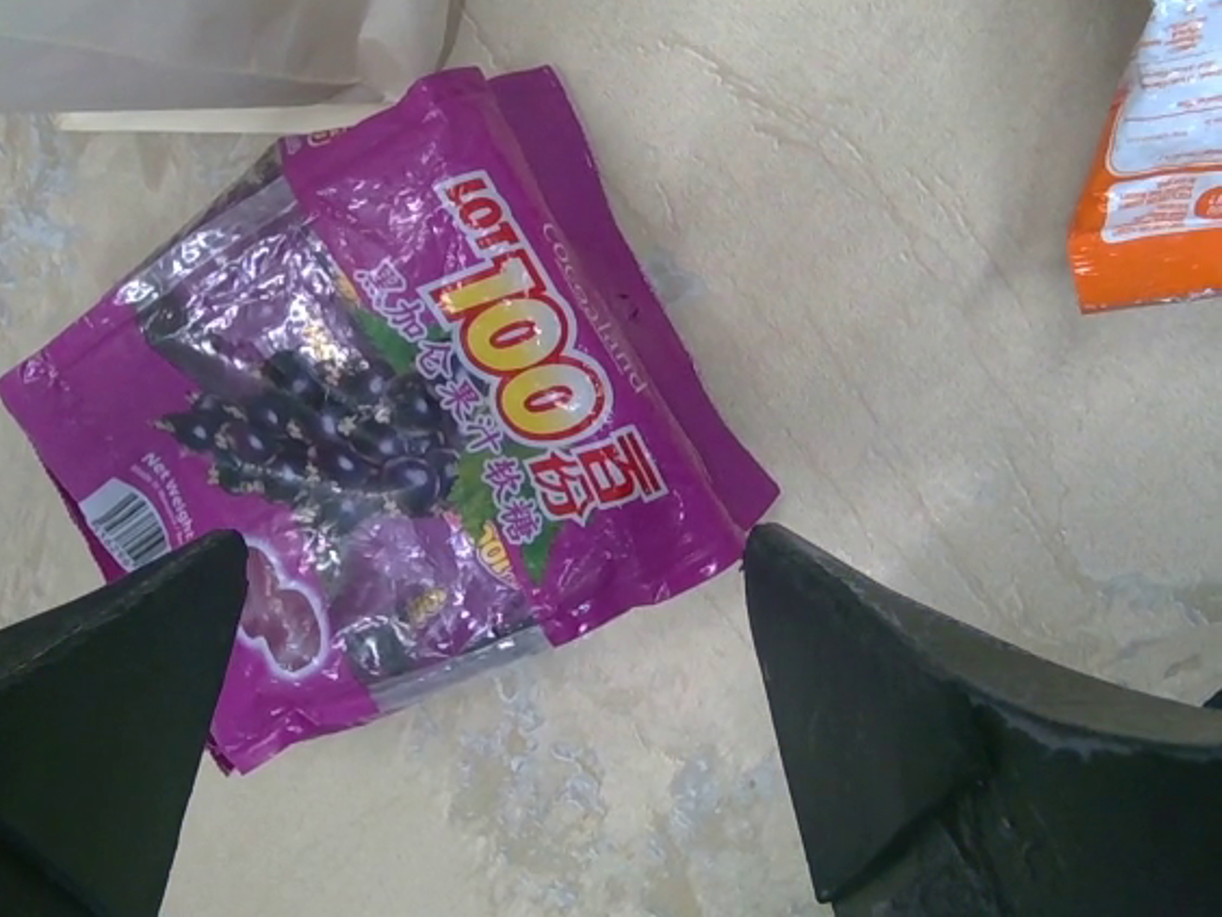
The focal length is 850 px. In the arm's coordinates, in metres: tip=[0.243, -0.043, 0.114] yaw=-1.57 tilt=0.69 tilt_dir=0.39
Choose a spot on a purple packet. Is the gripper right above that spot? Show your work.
Purple packet: at (388, 408)
Going straight down, the gripper lands at: (560, 478)
Error right in the image ~ -0.043 m
Error up in the image ~ 0.013 m
Image right, in the arm's axes = (cos(yaw), sin(yaw)) = (cos(-1.57), sin(-1.57)) = (0.001, -1.000)
Image up, in the arm's axes = (-sin(yaw), cos(yaw)) = (1.000, 0.001)
Move = error right * image right + error up * image up = -0.043 * (0.001, -1.000) + 0.013 * (1.000, 0.001) = (0.013, 0.043) m
Target = tip + move = (0.243, -0.043) + (0.013, 0.043) = (0.256, 0.000) m
Length of the move = sqrt(0.013**2 + 0.043**2) = 0.045 m
Lined up (within 0.02 m)? 0.045 >= 0.02, so no
